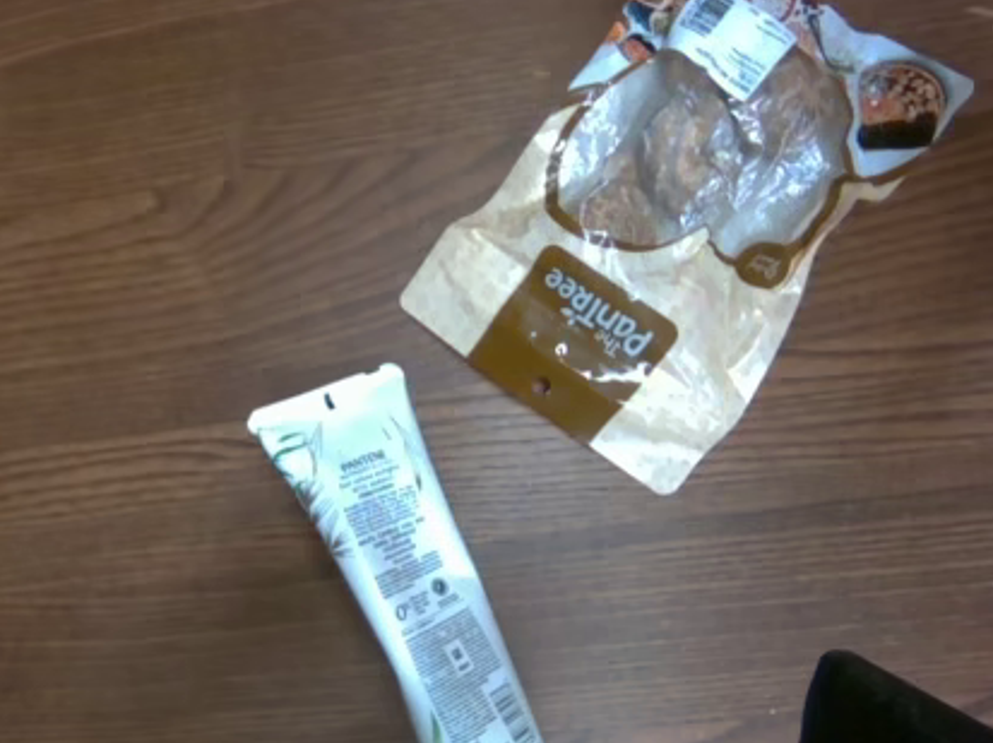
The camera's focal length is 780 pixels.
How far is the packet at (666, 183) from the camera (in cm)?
36.1
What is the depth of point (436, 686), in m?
0.313
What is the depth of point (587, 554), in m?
0.360
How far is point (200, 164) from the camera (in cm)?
39.6
